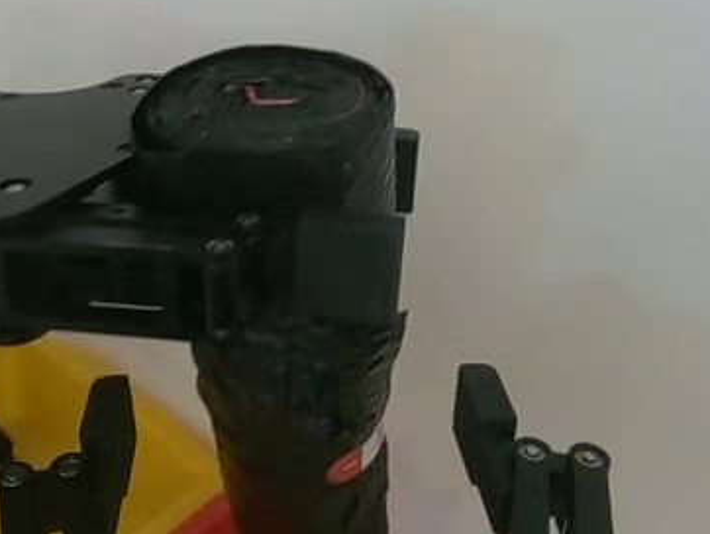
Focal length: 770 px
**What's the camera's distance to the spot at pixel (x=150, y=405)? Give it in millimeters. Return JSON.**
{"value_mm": 420}

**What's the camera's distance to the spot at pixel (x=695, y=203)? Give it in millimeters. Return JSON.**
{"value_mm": 227}

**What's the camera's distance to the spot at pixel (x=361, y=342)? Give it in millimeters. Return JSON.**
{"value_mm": 151}

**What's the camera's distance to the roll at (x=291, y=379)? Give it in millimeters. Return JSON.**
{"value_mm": 155}

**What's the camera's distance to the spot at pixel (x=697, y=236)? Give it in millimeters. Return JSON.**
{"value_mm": 230}

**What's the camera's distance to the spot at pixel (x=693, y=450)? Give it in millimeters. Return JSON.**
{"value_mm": 254}

